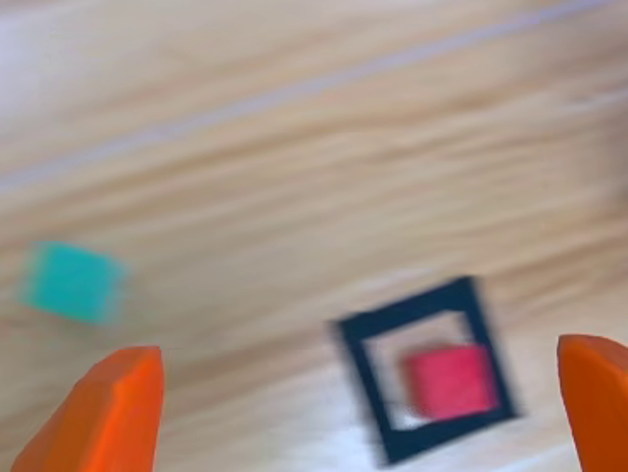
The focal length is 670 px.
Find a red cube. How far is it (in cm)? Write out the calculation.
Location: (448, 381)
Edges: (407, 390), (490, 374)
Size in the image = √((490 - 407)² + (390 - 374)²) = 85 px
Actual size ≈ 5.7 cm
Distance from the camera = focal length · actual size / size in the image = 670 · 5.7 / 85 = 44.9 cm
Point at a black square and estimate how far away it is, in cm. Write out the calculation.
Location: (455, 296)
Edges: (403, 299), (454, 439)
Size in the image = √((454 - 403)² + (439 - 299)²) = 149 px
Actual size ≈ 9.8 cm
Distance from the camera = focal length · actual size / size in the image = 670 · 9.8 / 149 = 44.1 cm
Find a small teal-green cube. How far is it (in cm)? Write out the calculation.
Location: (75, 280)
Edges: (66, 317), (84, 248)
Size in the image = √((84 - 66)² + (317 - 248)²) = 71 px
Actual size ≈ 4.1 cm
Distance from the camera = focal length · actual size / size in the image = 670 · 4.1 / 71 = 38.7 cm
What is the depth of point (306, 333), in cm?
43.4
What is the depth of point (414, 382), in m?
0.437
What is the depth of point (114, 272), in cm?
41.4
